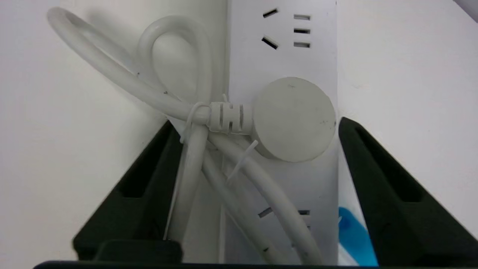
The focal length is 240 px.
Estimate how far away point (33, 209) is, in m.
0.12
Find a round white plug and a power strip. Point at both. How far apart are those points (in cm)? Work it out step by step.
Round white plug: at (292, 113), depth ≈ 8.8 cm
Power strip: at (282, 31), depth ≈ 10.3 cm
Difference across the image ≈ 3.7 cm
Depth difference = 10.3 − 8.8 = 1.5 cm
Distance = √(difference across the image² + depth difference²) = √(3.7² + 1.5²) = 4.0 cm
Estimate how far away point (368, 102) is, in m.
0.14
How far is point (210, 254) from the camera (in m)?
0.13
